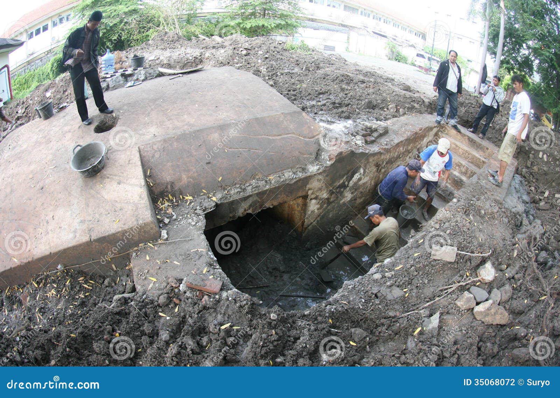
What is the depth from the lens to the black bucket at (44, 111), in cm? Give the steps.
Edges: (35, 110), (52, 101)
Actual span across the line of sight ≈ 28.9 cm
Apparent span = √((52 - 35)² + (110 - 101)²) = 19 px
Focal length ≈ 350 px
Distance from the camera = focal length · actual span / apparent span = 350 · 28.9 / 19 = 532.4 cm
